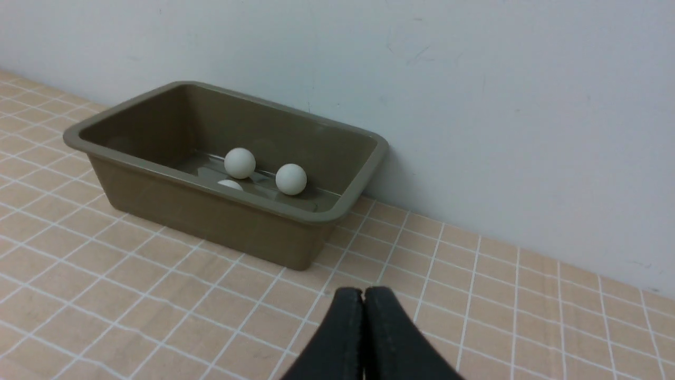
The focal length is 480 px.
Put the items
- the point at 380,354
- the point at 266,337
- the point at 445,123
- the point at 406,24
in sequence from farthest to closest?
the point at 445,123 > the point at 406,24 > the point at 266,337 > the point at 380,354

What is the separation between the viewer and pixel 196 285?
1.513 feet

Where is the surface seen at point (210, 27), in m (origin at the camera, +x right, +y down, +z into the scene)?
(-0.180, -0.225, 0.630)

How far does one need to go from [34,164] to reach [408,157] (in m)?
0.463

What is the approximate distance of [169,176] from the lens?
0.448 metres

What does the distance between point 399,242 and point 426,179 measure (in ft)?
0.317

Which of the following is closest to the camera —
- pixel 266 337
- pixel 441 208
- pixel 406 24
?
pixel 266 337

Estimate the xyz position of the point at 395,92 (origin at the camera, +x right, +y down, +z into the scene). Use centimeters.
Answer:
(5.7, -12.9, 57.8)

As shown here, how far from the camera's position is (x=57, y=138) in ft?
2.131

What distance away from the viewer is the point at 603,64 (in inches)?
19.07

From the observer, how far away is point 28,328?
391mm

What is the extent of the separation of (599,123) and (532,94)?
2.94 inches

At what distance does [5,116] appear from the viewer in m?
0.676

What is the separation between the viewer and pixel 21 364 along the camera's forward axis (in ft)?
1.190

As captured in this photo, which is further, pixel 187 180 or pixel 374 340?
pixel 187 180

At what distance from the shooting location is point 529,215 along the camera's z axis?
587mm

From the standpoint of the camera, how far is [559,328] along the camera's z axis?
1.618 ft

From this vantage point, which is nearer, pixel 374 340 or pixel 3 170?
pixel 374 340

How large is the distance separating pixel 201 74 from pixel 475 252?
1.442 ft

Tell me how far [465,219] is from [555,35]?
0.793ft

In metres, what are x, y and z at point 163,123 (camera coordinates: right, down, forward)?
(-0.237, -0.097, 0.617)

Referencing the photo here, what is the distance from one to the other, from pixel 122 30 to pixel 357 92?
0.360 metres

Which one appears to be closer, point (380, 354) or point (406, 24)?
point (380, 354)
